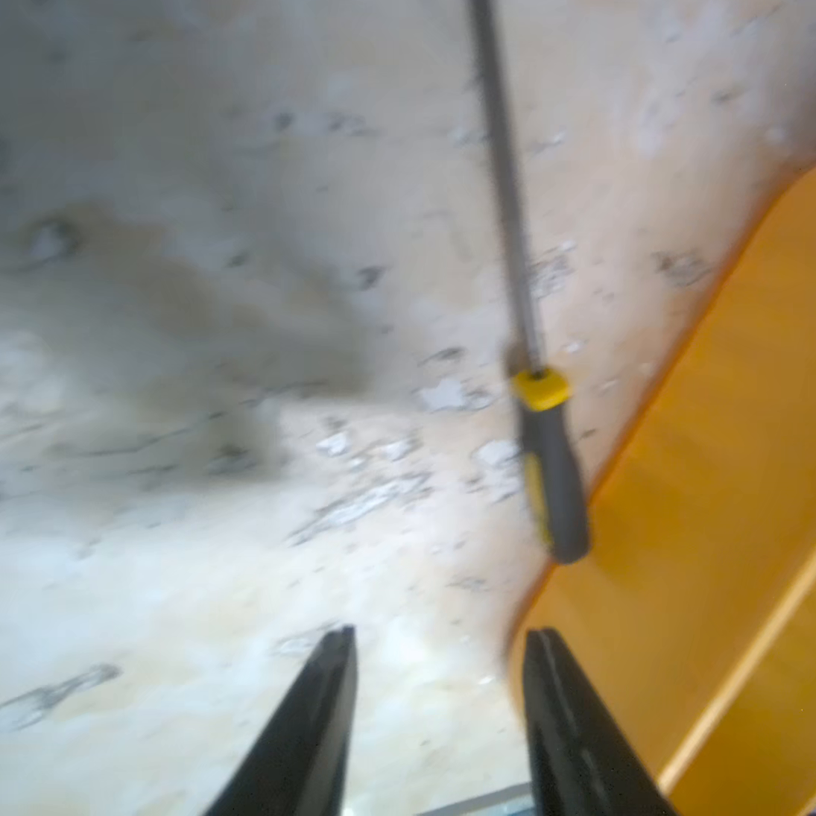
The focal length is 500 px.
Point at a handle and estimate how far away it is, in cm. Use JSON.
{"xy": [542, 392], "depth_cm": 13.7}
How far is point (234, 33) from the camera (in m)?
0.086
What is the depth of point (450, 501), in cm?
14.7
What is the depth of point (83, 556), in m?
0.107
